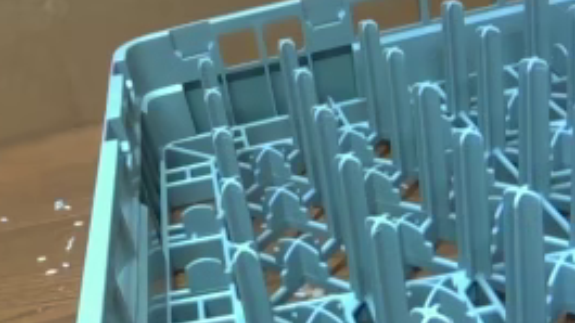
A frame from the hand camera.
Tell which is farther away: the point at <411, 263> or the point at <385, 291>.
the point at <411, 263>
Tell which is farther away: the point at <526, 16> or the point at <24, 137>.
the point at <24, 137>
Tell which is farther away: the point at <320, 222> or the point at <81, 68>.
the point at <81, 68>
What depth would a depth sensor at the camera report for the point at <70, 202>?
0.51 m
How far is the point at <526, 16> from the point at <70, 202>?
0.33 m
